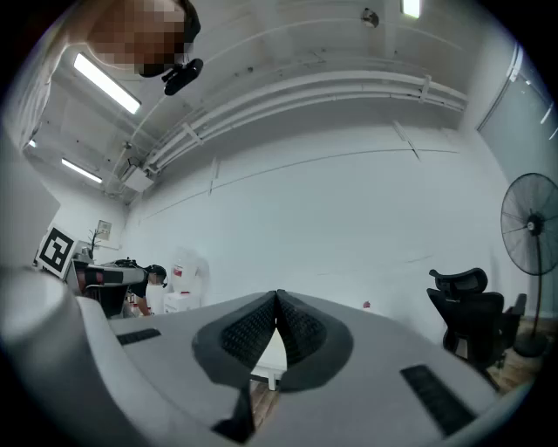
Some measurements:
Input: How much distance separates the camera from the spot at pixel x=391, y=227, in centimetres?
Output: Roughly 84.2 cm from the viewpoint.
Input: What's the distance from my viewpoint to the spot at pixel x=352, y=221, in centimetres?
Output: Roughly 96.0 cm from the viewpoint.
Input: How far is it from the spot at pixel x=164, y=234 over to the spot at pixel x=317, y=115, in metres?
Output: It comes to 2.843 m.
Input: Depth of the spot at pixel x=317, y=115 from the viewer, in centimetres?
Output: Roughly 143.4 cm from the viewpoint.
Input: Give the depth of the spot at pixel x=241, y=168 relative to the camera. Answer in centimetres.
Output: Estimated at 151.1 cm.
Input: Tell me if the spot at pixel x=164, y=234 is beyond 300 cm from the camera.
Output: no
